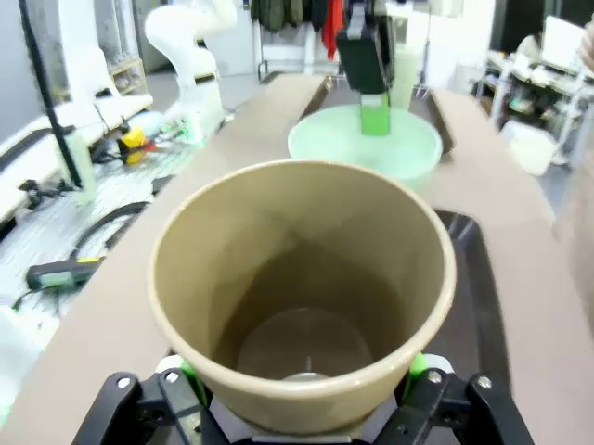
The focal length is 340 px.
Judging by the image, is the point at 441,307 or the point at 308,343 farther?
the point at 308,343

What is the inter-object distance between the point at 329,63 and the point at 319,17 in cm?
64.2

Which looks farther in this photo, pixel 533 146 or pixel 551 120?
pixel 551 120

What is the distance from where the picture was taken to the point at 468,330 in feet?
0.953

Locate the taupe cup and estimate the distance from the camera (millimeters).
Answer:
(307, 269), 144 millimeters

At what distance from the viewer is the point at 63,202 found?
71.6 cm

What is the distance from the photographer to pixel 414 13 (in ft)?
10.904

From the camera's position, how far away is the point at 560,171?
231.6 cm

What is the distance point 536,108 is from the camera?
7.548ft

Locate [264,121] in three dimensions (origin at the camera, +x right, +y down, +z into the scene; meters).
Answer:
(-0.075, -0.222, 0.664)

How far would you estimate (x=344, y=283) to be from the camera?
143mm

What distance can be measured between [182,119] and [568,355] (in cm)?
96.7

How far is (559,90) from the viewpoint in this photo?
2.098 m

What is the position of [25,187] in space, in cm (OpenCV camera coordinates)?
(-71.6, -11.1, 66.2)

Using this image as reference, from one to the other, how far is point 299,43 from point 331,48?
1.476 feet

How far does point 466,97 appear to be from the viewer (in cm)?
84.8

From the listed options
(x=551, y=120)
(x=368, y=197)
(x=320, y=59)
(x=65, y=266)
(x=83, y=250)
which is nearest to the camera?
(x=368, y=197)

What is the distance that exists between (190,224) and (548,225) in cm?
50.9
